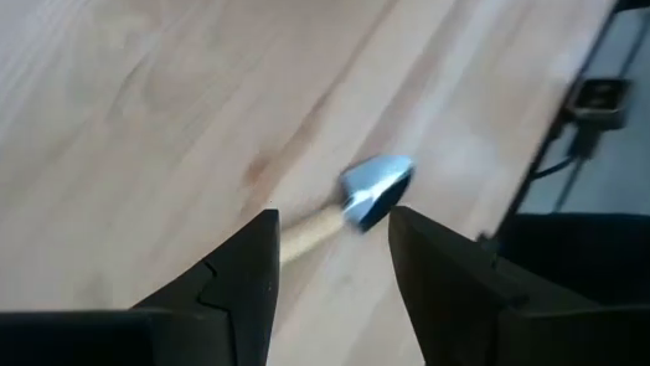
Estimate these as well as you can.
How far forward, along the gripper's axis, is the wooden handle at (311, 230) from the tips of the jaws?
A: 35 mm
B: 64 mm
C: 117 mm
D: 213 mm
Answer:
C
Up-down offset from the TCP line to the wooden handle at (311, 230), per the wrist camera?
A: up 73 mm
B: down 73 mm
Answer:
B
